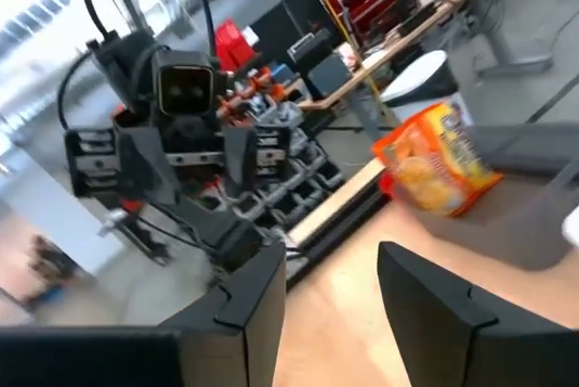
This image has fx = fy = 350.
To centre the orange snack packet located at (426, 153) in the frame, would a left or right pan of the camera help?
right
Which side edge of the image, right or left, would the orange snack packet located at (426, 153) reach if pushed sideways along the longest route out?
left
